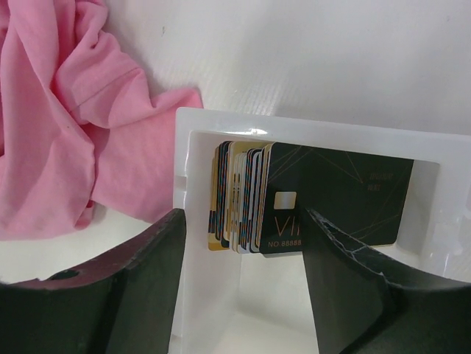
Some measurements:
Query: Forward distance along the approach axis, fingertips to the pink cloth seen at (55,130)?
Options: 1.0 inches | 0.5 inches | 4.3 inches | 2.1 inches
Result: 4.3 inches
Query: Which way is the pink cloth, left or right of the gripper jaws?
Options: right | left
Result: left
